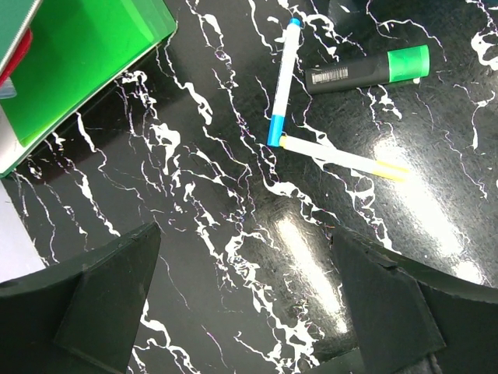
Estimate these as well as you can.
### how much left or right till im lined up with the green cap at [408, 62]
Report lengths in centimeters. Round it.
Something like 14 cm right.

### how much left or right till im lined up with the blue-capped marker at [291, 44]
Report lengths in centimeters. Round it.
Something like 4 cm right.

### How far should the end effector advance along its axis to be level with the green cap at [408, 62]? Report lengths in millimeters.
The green cap at [408, 62] is 172 mm ahead.

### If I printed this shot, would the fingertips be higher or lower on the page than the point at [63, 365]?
The fingertips are higher in the shot.

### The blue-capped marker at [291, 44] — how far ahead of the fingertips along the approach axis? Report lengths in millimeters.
About 214 mm along the axis.

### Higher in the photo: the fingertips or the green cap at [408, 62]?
In the photo, the green cap at [408, 62] appears higher than the fingertips.

